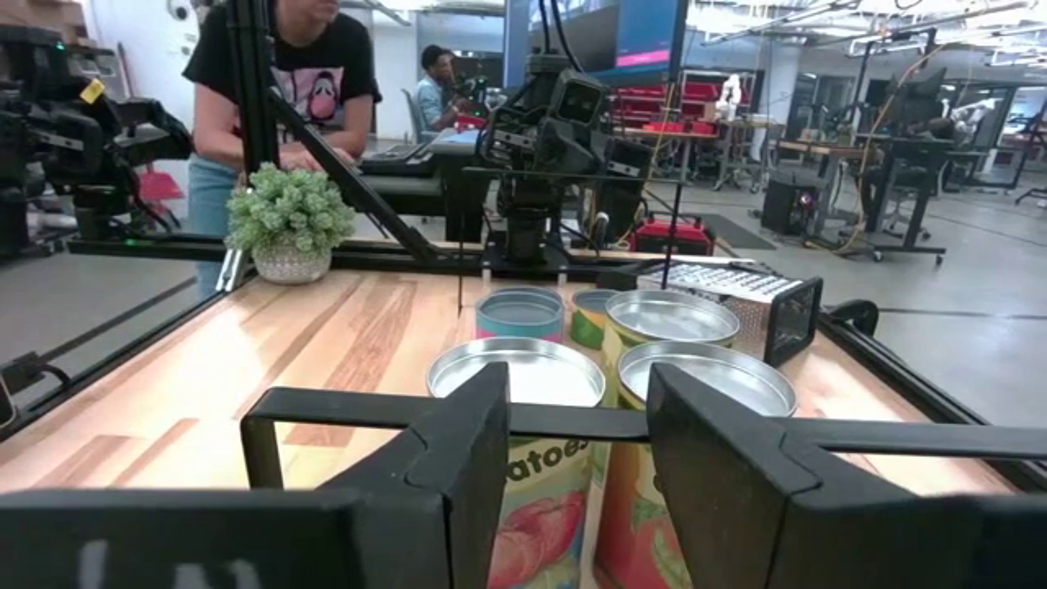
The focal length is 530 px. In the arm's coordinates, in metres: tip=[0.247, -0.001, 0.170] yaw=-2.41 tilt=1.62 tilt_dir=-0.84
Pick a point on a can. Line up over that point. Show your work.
Can: pixel (553, 377)
Going straight down, the gripper lands: below the image
Offset right in the image ≈ 0.000 m
Offset up in the image ≈ 0.086 m
Image right, in the arm's axes = (cos(yaw), sin(yaw)) = (cos(-2.41), sin(-2.41)) = (-0.744, -0.668)
Image up, in the arm's axes = (-sin(yaw), cos(yaw)) = (0.668, -0.744)
Move = offset right * image right + offset up * image up = 0.000 * (-0.744, -0.668) + 0.086 * (0.668, -0.744) = (0.057, -0.064) m
New position = tip + move = (0.247, -0.001) + (0.057, -0.064) = (0.304, -0.065) m
Length of the move = sqrt(0.057^2 + (-0.064)^2) = 0.086 m
Lined up already (within 0.02 m)? 0.086 >= 0.02, so no
